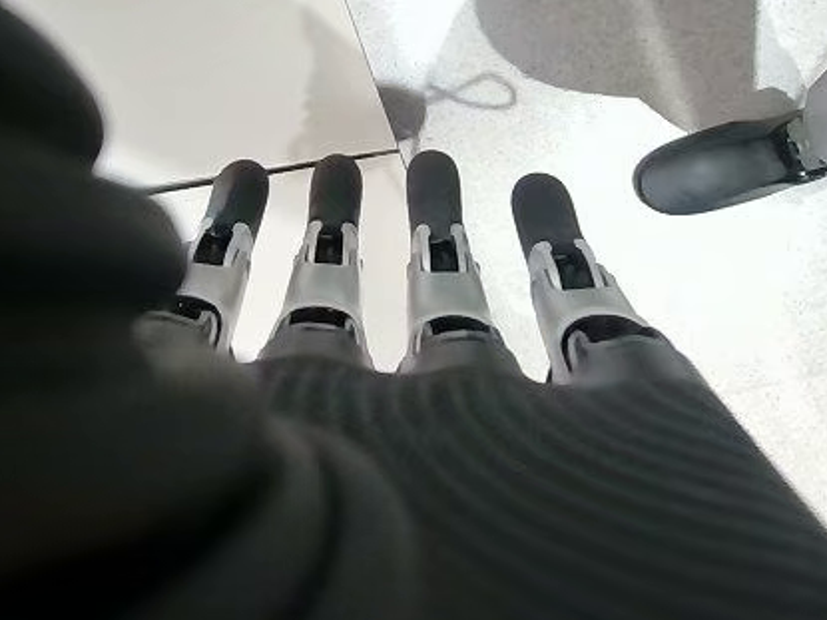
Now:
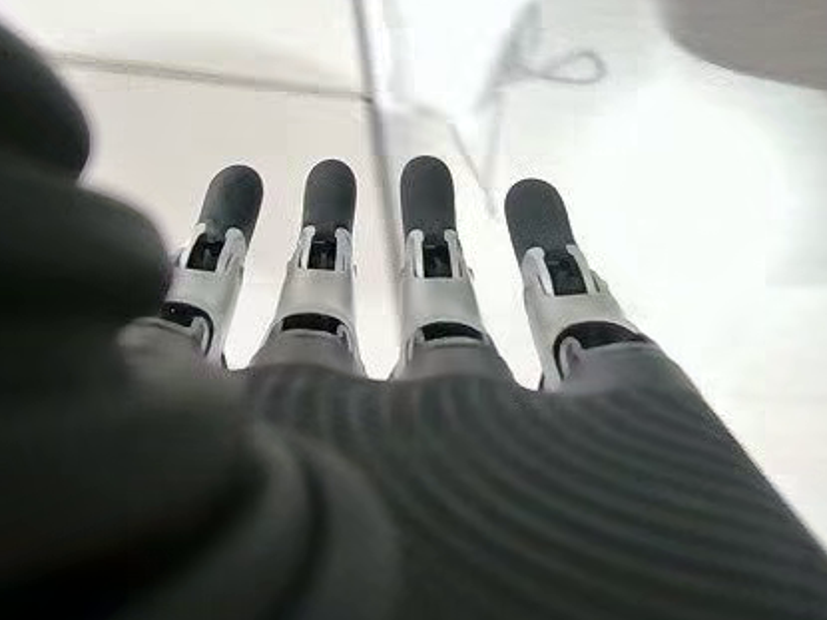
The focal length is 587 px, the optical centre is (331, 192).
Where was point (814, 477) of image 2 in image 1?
out of view
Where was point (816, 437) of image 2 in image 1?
out of view
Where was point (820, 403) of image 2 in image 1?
out of view
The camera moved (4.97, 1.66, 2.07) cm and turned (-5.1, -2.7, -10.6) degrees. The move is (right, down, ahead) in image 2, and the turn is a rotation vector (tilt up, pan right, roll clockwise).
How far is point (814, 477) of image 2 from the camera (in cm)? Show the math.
Same point in image 1: out of view, so can't triangulate
Estimated depth ≈ 42.9 cm
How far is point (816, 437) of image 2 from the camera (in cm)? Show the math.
Same point in image 1: out of view, so can't triangulate
Estimated depth ≈ 42.6 cm
